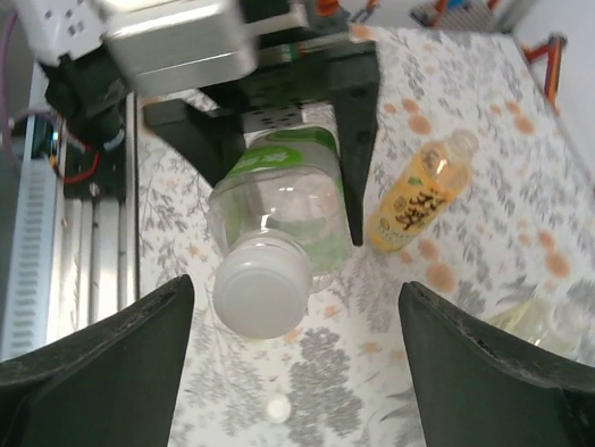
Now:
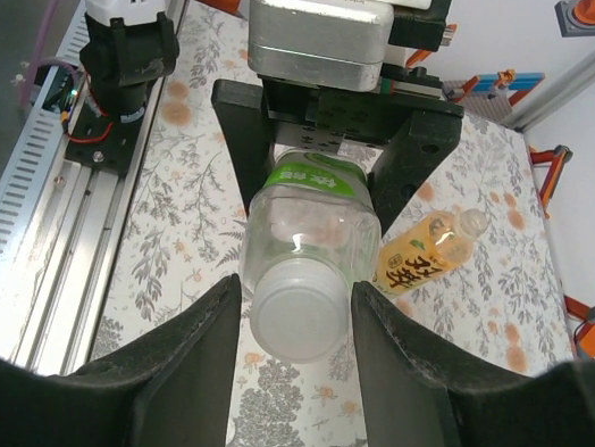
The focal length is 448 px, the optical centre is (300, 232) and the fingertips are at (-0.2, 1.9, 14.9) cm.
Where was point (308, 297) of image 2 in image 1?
[260, 277]
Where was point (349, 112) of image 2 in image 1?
[276, 86]
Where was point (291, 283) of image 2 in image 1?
[242, 268]
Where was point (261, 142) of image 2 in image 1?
[209, 144]
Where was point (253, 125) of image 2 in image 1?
[191, 133]
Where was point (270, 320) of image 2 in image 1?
[231, 306]
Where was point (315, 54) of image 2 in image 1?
[185, 61]
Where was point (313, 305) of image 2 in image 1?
[267, 283]
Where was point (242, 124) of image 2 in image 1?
[182, 135]
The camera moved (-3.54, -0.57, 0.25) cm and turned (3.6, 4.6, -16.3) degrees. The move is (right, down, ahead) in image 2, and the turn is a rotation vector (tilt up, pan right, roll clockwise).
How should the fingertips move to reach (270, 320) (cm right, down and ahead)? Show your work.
In image 1: (231, 306)
Lens distortion: small
Without the rotation = (231, 306) rotated by (-3.6, -4.6, 16.3) degrees = (170, 308)
Shift in x = 170 - 270 = -100 px
Pixels from centre = 170 - 300 = -130 px
Depth = (focal length * move right - pixels from centre * move ahead) / shift = (448 * (-3.54) - (-130) * 0.25) / (-100) = (-1585.92 - (-32.5)) / (-100) = -1553.42 / (-100) = 15.5 cm
Right of the camera = (x - centre x) * depth / focal length = (270 - 300) * 15.5 / 448 = -1.0 cm
Down from the camera = (y - centre y) * depth / focal length = (320 - 232) * 15.5 / 448 = 3.0 cm
Offset = (right, down, depth) - fingertips = (-1.0, 3.0, 15.5) - (-0.2, 1.9, 14.9) = (-0.8, 1.1, 0.6) cm
Would closing now pinch that exact spot? maybe
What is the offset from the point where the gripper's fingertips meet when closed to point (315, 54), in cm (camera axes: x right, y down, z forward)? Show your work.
In image 1: (185, 61)
Lens distortion: small
Without the rotation = (185, 61) rotated by (-3.6, -4.6, 16.3) degrees = (199, 59)
Shift in x = 199 - 315 = -116 px
Pixels from centre = 199 - 300 = -101 px
Depth = (focal length * move right - pixels from centre * move ahead) / shift = (448 * (-3.54) - (-101) * 0.25) / (-116) = (-1585.92 - (-25.25)) / (-116) = -1560.67 / (-116) = 13.5 cm
Right of the camera = (x - centre x) * depth / focal length = (315 - 300) * 13.5 / 448 = 0.5 cm
Down from the camera = (y - centre y) * depth / focal length = (54 - 232) * 13.5 / 448 = -5.4 cm
Offset = (right, down, depth) - fingertips = (0.5, -5.4, 13.5) - (-0.2, 1.9, 14.9) = (0.7, -7.3, -1.4) cm
Would closing now pinch that exact spot? no
